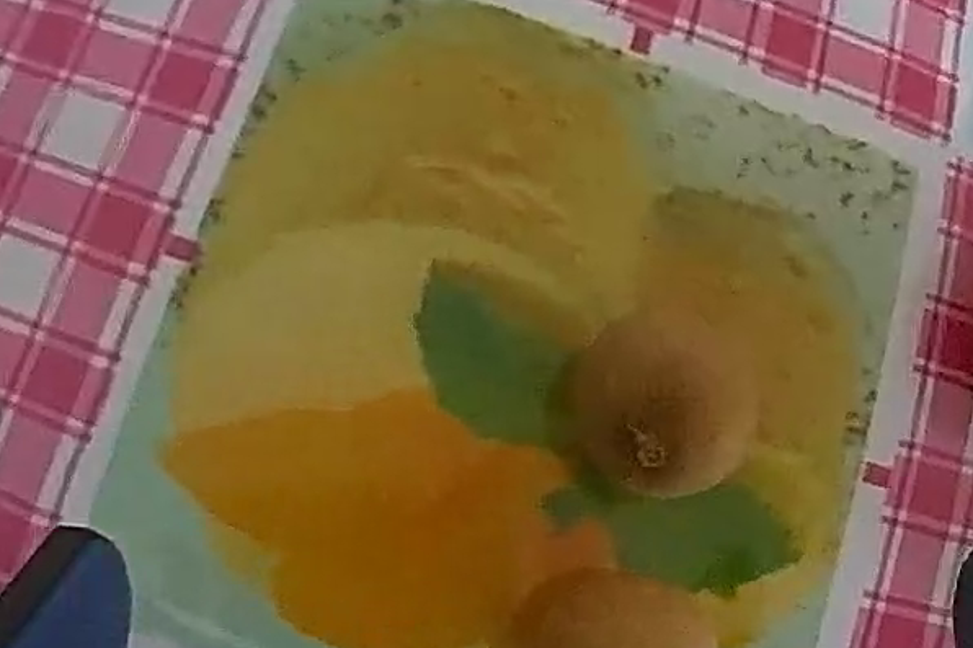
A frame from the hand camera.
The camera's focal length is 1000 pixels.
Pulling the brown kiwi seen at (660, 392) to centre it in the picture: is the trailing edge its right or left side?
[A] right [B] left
[A]
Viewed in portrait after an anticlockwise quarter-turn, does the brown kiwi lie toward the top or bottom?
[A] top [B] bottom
[A]
